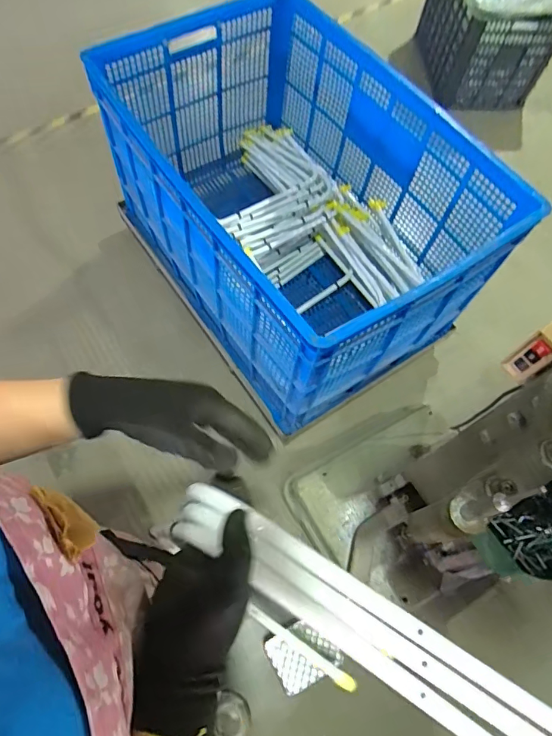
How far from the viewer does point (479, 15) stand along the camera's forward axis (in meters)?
1.799

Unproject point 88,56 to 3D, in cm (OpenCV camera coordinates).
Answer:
(-46.0, -76.0, 113.0)

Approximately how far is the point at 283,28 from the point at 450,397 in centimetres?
120.2

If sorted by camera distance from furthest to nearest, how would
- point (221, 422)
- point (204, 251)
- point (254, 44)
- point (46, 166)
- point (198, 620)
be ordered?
point (46, 166) > point (254, 44) > point (204, 251) > point (221, 422) > point (198, 620)

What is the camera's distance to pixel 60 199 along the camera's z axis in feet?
6.133

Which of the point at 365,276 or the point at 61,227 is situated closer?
the point at 365,276

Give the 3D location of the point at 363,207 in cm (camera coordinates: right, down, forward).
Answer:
(28.3, -51.8, 151.9)

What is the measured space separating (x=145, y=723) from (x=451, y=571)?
2.978ft

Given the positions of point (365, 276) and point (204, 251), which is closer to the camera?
point (204, 251)

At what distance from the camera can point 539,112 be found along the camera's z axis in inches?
85.28

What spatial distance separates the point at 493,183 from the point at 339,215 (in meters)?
0.476

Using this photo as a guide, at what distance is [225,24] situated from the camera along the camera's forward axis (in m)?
1.271

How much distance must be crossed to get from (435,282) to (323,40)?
2.807ft

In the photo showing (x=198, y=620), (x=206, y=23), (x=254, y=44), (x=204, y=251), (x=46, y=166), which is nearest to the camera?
(x=198, y=620)

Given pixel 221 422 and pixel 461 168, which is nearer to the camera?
pixel 221 422

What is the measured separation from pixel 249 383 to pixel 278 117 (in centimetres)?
96.5

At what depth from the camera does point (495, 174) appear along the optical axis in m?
1.135

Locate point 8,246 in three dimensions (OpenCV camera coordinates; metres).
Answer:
(-1.232, -0.558, 2.076)

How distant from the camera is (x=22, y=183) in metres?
1.853

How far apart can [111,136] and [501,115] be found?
5.211 feet

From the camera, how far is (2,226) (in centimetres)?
201.2

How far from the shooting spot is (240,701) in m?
1.066

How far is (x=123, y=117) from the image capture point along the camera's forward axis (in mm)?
1176
